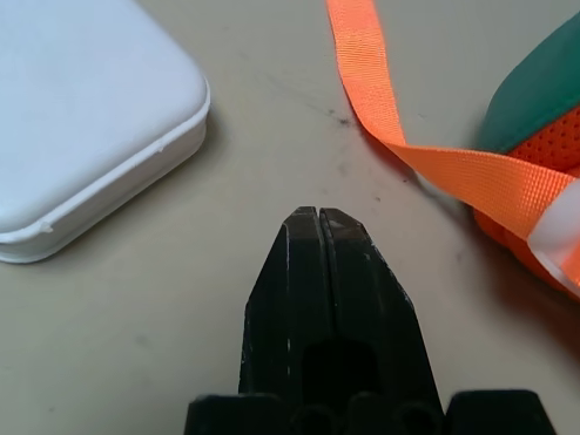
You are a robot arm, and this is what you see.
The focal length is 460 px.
Prompt: the camera and pixel (418, 294) less than 0.09 m apart?
(A) Yes
(B) No
Response: B

Prompt: What's the z-distance of pixel (364, 76) from the camera?
(A) 0.21 m
(B) 0.31 m
Response: A

Prompt: Tell me how far into the scene pixel (161, 158) sits, measured from the camera.
(A) 0.15 m
(B) 0.04 m
(C) 0.08 m
(D) 0.31 m
Response: A

Prompt: I need to know if pixel (418, 194) is closer than 0.4 m to the camera.
(A) No
(B) Yes
Response: B

